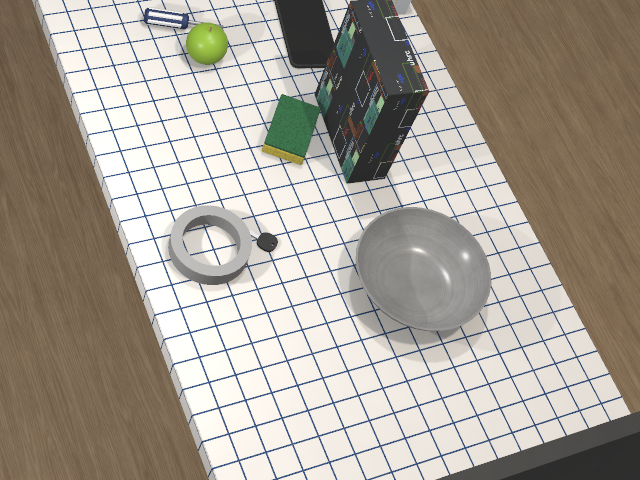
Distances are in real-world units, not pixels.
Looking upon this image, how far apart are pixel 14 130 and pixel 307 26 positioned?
833mm

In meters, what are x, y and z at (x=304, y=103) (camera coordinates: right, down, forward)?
(-0.022, -0.193, 1.738)

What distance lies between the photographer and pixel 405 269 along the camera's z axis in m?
1.659

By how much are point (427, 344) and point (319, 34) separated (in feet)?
1.696

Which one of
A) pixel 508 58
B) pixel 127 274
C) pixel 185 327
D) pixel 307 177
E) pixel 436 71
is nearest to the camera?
pixel 185 327

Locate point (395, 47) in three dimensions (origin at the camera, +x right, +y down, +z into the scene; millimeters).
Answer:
(98, -249, 1590)

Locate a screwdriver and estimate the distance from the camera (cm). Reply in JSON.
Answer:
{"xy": [168, 18], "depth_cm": 176.3}

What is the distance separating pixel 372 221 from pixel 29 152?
101.1 centimetres

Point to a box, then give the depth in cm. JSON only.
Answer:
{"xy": [370, 90], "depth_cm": 159.3}

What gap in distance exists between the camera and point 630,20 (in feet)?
9.879

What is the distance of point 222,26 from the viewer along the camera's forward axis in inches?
70.39

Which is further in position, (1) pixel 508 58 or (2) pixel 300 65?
(1) pixel 508 58

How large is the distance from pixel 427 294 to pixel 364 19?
14.72 inches

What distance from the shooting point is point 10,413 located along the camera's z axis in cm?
212.2

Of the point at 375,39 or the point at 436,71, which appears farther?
the point at 436,71

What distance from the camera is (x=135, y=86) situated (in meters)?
1.713

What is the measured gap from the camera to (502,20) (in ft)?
9.530

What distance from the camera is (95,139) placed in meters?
1.652

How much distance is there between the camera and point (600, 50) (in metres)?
2.932
